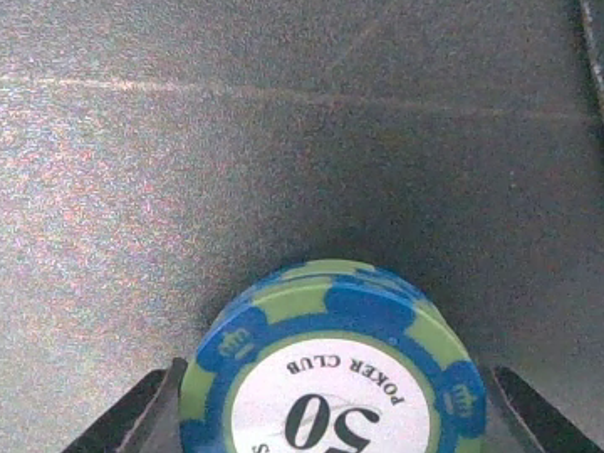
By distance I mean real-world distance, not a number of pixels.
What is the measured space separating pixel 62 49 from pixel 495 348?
0.079m

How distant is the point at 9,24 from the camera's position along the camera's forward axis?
91mm

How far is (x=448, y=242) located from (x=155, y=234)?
0.044 metres

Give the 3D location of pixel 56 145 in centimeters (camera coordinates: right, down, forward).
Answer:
(-3.6, -1.2, 9.7)

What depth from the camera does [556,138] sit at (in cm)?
9.2

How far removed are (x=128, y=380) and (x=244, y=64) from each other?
2.16 inches

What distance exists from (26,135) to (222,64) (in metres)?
0.031

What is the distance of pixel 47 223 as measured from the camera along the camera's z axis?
0.331 ft

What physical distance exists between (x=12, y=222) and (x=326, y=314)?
5.1 centimetres

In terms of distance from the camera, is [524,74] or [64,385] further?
[64,385]

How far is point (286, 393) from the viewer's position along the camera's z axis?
0.088 m

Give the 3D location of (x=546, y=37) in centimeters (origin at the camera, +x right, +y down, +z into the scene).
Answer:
(3.4, -2.6, 8.8)

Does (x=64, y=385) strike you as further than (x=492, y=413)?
Yes

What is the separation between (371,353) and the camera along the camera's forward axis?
0.086 metres

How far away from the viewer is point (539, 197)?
95 millimetres

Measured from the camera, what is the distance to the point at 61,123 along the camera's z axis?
0.096 m

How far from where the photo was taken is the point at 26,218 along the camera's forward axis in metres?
0.101

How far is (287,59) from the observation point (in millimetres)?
91

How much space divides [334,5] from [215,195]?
3.2 cm

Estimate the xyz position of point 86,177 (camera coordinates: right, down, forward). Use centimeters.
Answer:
(-3.2, -0.7, 9.8)
